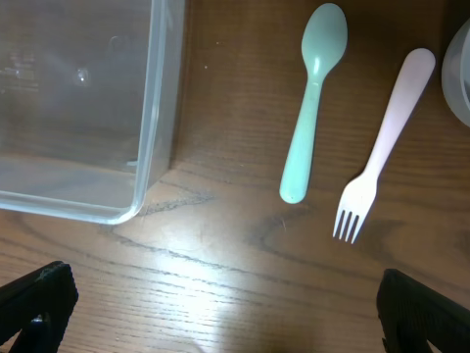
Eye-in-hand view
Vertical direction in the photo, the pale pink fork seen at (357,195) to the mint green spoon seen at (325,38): up.
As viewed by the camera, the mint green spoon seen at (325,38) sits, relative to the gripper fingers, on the right.
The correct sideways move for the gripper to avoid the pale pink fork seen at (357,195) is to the left.
